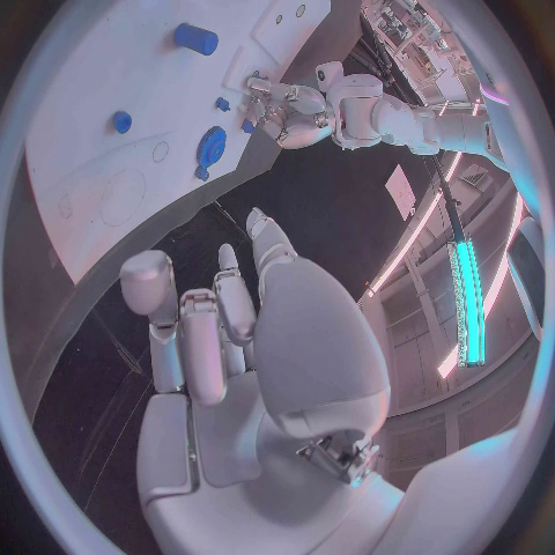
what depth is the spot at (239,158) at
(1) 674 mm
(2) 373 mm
(2) 373 mm
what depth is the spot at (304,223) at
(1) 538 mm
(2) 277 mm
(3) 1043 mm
(3) 1043 mm
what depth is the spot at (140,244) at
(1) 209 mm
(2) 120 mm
(1) 209 mm
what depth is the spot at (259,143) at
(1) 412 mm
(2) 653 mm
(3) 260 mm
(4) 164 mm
(1) 412 mm
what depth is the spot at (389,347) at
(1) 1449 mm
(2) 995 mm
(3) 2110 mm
(3) 2110 mm
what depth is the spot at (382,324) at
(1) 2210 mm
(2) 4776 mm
(1) 2210 mm
